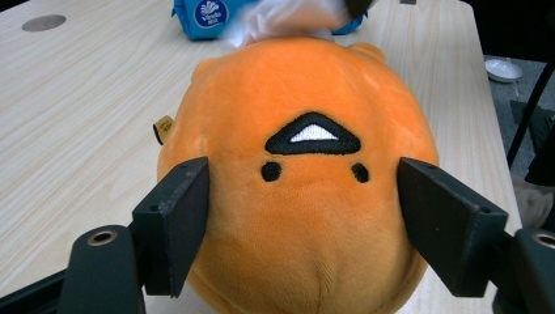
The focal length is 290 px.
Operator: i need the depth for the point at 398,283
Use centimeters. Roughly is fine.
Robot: Its depth is about 8 cm.
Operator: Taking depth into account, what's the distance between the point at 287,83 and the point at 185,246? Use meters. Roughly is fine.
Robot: About 0.06 m apart.
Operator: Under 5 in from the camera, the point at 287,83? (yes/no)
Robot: yes
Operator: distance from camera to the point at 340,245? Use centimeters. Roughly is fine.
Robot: Depth: 8 cm.
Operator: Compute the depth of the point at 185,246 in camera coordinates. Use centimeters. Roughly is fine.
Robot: Depth: 7 cm.
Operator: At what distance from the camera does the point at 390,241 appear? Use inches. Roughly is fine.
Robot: About 3 in.
